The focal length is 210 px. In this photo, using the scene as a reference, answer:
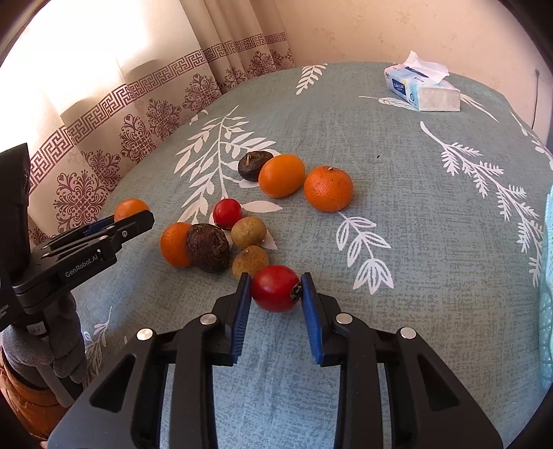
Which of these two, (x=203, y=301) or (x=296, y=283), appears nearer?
(x=296, y=283)

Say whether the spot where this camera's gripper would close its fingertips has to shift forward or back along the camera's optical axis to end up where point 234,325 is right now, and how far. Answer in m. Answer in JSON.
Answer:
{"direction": "back", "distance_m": 0.054}

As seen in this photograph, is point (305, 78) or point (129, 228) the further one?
point (305, 78)

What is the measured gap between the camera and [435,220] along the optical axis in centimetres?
13.3

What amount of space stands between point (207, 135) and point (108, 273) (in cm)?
27.5

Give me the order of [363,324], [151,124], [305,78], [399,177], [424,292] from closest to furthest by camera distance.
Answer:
[363,324]
[424,292]
[399,177]
[305,78]
[151,124]

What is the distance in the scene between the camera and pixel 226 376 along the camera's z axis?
108 millimetres

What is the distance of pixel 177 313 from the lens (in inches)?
5.86

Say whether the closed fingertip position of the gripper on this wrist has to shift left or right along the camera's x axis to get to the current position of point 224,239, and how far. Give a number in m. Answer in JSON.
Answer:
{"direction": "left", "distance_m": 0.040}

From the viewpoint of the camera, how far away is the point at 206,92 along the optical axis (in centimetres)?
51.1

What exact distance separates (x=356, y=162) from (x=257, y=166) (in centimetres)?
10.2

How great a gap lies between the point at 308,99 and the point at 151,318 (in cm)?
39.0

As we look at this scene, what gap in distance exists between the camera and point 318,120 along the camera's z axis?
0.271m

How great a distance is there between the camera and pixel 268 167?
7.26 inches

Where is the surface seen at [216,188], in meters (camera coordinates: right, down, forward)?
(-0.067, -0.045, 0.240)

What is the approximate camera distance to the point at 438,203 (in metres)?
0.140

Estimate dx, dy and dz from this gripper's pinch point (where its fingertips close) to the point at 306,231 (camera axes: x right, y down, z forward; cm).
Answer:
(2.4, -3.2, 3.7)

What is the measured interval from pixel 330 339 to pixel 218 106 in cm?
52.9

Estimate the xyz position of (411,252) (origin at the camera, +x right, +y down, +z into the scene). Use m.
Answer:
(0.097, 0.018, 0.127)

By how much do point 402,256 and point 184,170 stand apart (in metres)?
0.298

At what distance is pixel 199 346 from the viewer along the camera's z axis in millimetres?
61

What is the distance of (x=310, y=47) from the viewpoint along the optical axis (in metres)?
0.793

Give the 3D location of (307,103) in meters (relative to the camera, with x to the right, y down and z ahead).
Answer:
(0.058, -0.213, 0.320)

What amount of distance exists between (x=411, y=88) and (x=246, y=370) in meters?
0.383

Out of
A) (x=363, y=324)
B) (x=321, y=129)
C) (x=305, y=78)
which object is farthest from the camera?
(x=305, y=78)

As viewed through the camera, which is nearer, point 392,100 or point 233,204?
point 233,204

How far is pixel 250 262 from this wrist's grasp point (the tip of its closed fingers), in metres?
0.024
